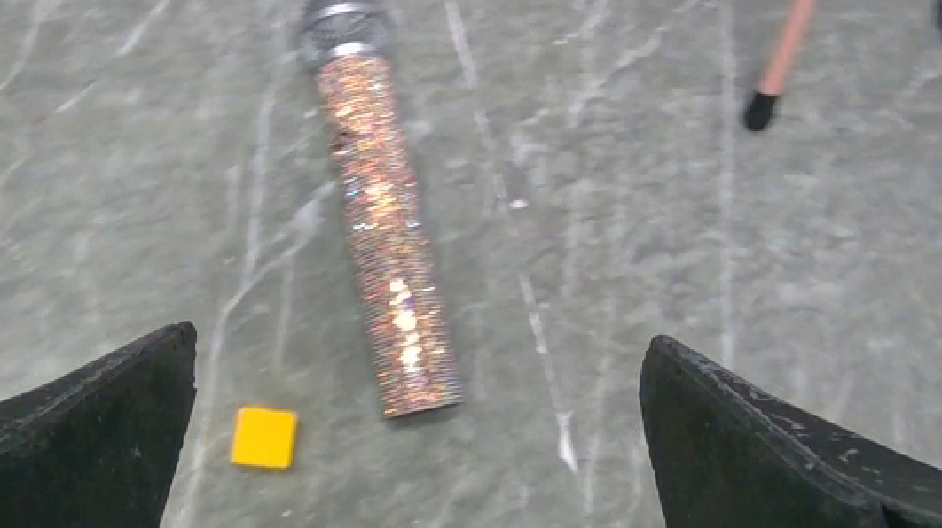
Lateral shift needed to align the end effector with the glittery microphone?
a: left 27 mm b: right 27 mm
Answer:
a: left 27 mm
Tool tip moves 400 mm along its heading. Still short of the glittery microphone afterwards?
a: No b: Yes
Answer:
a: No
